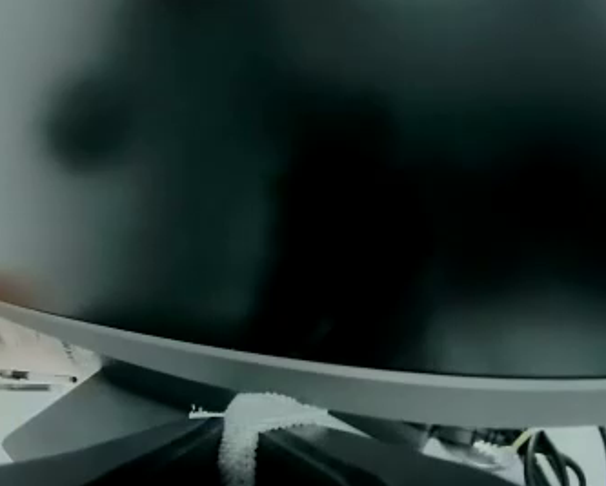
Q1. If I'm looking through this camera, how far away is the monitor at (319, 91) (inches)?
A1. About 2.7 inches

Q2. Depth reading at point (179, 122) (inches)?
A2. About 3.1 inches

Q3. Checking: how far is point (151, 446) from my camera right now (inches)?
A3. About 2.4 inches

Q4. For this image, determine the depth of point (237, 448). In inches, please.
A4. About 3.1 inches

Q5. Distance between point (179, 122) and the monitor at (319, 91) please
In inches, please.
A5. About 1.7 inches

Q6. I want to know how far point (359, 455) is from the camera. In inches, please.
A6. About 2.8 inches

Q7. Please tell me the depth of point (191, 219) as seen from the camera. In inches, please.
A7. About 3.2 inches

